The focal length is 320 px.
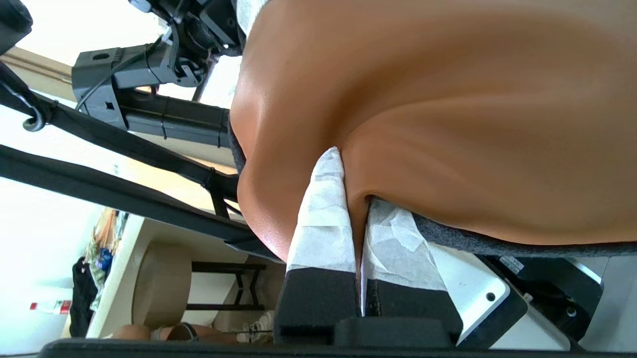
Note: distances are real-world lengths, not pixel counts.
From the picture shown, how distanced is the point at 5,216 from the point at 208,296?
1023 millimetres

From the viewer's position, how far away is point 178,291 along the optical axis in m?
1.40

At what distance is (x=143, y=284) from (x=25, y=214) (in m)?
0.65

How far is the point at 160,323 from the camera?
1.33m

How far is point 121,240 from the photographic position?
1.21 meters

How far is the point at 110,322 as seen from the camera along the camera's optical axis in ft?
4.38

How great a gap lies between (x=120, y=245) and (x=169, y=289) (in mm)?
304

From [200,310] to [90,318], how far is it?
20.89 inches

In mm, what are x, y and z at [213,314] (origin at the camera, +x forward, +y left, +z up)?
(1821, 611, -766)

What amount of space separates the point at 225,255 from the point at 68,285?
31.10 inches

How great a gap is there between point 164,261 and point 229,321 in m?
0.59

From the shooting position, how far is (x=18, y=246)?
148.3cm

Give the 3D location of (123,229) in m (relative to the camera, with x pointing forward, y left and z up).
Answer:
(1.223, 0.761, -0.188)

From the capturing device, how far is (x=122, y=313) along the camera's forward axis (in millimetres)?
1381

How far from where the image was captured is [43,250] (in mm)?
1533

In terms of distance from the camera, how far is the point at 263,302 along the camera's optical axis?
1.81 metres

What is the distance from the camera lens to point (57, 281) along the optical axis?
5.242ft

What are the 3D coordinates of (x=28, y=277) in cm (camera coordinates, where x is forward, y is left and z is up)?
(153.5, 142.0, -47.1)
